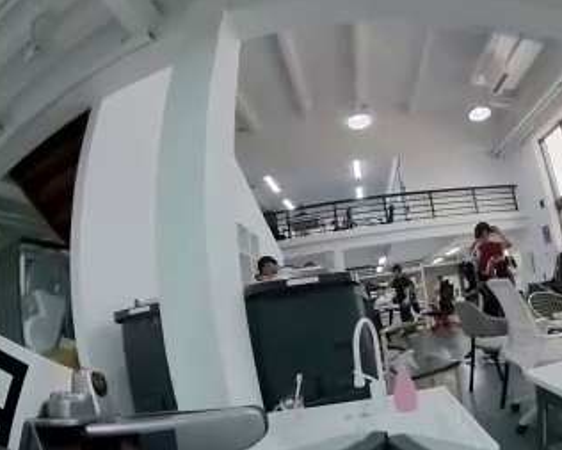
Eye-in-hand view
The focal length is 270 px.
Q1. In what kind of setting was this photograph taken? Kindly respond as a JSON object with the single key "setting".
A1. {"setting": "indoor open-plan workspace with a mezzanine"}

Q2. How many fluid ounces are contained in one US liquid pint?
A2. One US liquid pint contains 16 US fluid ounces.

Q3. How far off is the spot at pixel (557,436) from whoever took this picture?
A3. 0.54 m

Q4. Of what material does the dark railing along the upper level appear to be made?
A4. The dark railing appears to be made of metal.

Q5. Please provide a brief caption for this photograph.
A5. Pink bottle beside a curved white faucet

Q6. From where this photo was taken, how far away is the pink bottle @ (408,392)?
A6. 0.72 m

Q7. Has the spot at pixel (404,162) got more than 9 m of space between it and the camera? True or false?
A7. False

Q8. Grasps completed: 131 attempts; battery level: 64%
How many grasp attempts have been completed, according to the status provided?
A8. 131 attempts

